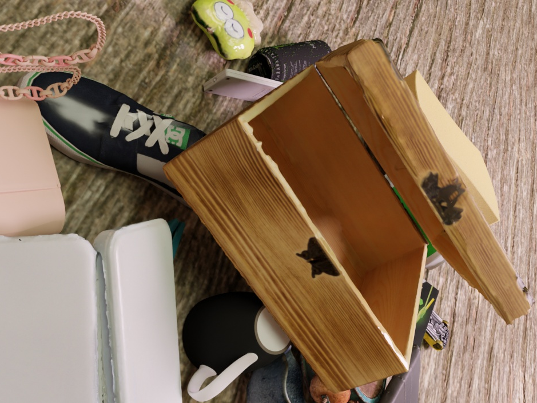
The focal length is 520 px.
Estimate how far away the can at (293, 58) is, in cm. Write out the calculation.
Edge pixels: (247, 64), (331, 51)
Real size ~ 11.8 cm
Size in the image = sqrt((331 - 247)**2 + (64 - 51)**2) = 85 px
Distance = focal length * real size / size in the image = 520 * 11.8 / 85 = 72.2 cm
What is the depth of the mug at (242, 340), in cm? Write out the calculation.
Edge pixels: (187, 392), (285, 333)
Real size ~ 11.5 cm
Size in the image = sqrt((285 - 187)**2 + (392 - 333)**2) = 114 px
Distance = focal length * real size / size in the image = 520 * 11.5 / 114 = 52.5 cm
